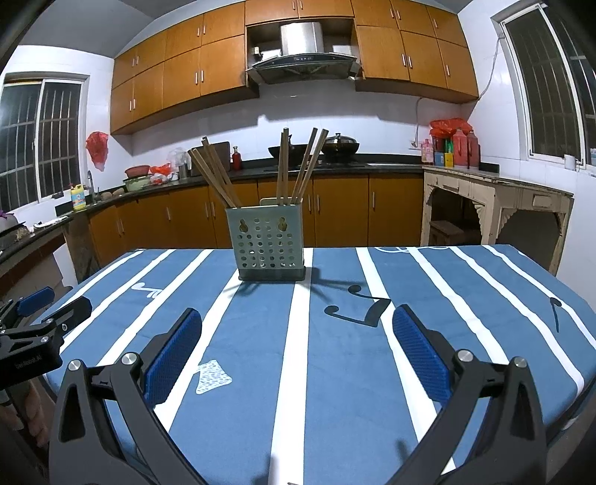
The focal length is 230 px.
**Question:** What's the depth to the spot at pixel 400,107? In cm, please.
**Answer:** 170.8 cm

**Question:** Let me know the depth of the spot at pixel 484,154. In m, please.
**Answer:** 1.426 m

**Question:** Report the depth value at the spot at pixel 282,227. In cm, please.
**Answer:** 39.2 cm

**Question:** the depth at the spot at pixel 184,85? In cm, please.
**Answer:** 146.3 cm

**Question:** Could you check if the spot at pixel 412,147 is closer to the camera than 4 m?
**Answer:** yep

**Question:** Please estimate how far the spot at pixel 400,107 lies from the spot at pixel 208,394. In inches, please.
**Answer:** 91.3 in

